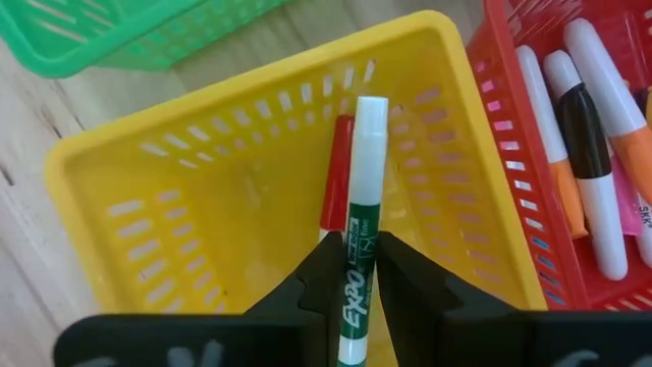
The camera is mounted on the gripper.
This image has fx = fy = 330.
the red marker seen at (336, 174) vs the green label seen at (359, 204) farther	red marker
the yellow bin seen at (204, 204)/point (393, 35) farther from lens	yellow bin seen at (204, 204)
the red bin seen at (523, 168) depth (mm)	101
